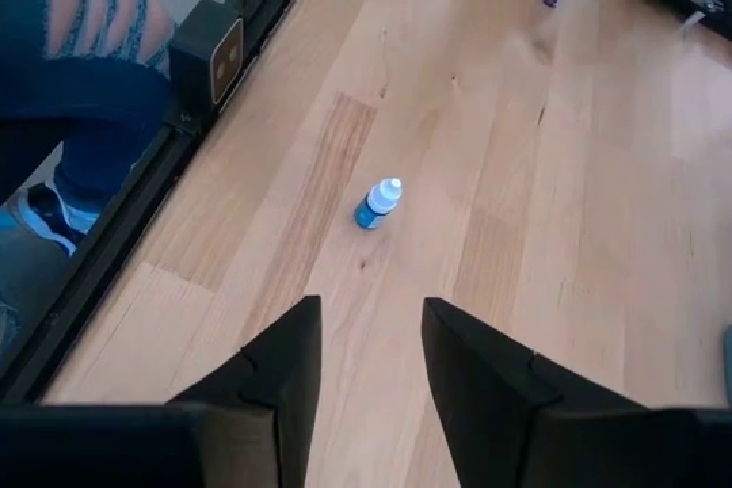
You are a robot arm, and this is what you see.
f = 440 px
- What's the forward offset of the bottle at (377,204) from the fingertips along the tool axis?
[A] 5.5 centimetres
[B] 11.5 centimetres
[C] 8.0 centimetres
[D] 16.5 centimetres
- [D]
